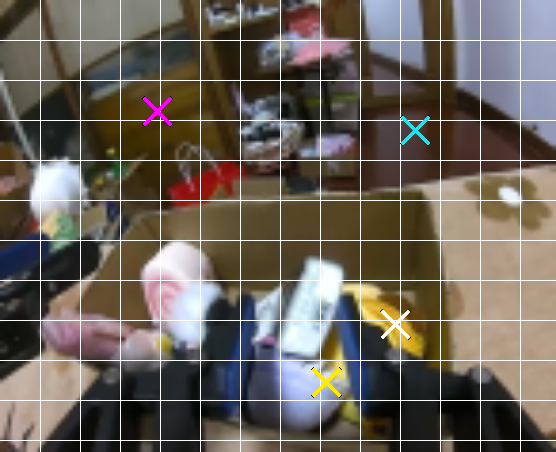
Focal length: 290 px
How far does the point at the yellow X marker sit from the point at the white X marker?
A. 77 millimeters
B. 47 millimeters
B.
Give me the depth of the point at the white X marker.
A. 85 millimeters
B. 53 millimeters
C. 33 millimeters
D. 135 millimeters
D.
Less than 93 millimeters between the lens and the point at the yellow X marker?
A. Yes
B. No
B.
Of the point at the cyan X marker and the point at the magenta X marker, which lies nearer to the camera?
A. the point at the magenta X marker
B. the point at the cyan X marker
A.
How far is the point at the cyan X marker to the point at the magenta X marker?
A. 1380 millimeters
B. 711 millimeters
A.
